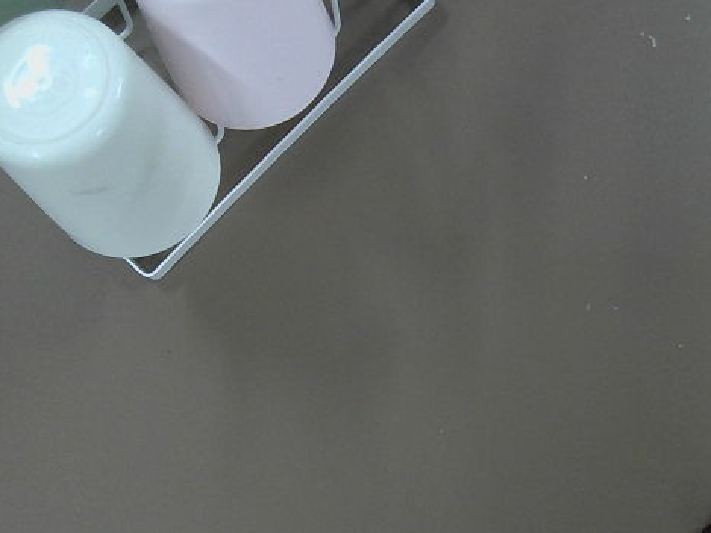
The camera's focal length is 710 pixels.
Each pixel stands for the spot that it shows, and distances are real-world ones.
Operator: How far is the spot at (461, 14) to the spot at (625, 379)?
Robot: 226 mm.
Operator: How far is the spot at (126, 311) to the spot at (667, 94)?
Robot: 328 mm.
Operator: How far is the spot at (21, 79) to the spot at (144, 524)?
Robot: 239 mm.
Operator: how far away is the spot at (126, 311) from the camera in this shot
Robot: 386 mm.
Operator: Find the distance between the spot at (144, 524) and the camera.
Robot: 370 mm.
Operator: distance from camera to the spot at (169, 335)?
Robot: 384 mm.
